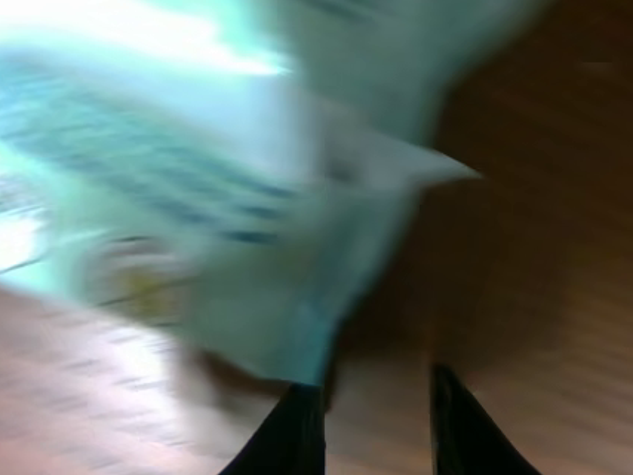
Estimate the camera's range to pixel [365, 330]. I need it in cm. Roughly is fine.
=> That's 10 centimeters.
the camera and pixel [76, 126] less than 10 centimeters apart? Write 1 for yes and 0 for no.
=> 1
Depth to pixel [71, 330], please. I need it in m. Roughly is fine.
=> The depth is 0.09 meters.
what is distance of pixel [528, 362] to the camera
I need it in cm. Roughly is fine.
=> It's roughly 10 centimeters from the lens.
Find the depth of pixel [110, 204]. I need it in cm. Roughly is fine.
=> The camera is 8 centimeters from pixel [110, 204].
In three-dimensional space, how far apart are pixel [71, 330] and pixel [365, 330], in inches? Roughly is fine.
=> approx 2 inches
